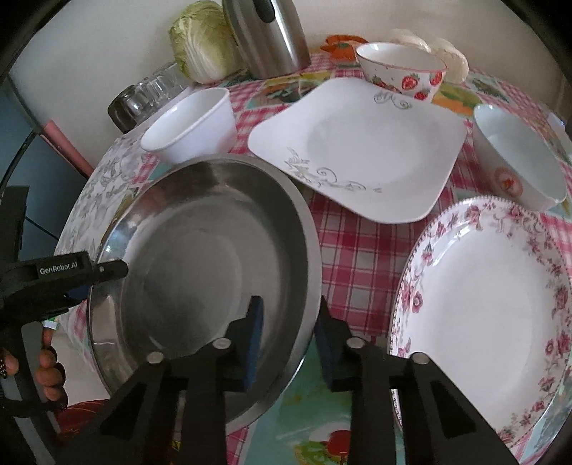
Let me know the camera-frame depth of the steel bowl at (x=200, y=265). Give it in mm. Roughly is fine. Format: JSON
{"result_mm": 173}
